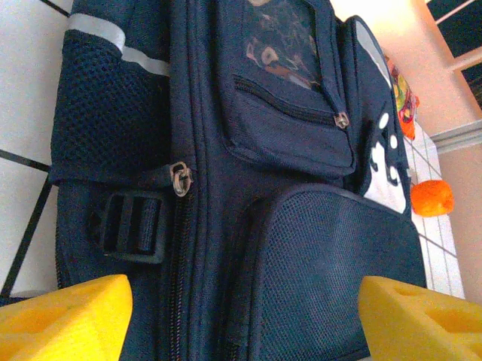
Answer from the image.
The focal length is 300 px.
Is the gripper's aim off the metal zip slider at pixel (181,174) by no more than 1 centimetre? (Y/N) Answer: N
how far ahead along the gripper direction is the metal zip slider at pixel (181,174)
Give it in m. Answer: 0.055 metres
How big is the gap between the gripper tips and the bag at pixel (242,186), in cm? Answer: 7.2 centimetres
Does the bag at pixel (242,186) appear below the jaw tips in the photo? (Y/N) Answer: N
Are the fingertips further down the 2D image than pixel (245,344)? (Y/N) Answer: N
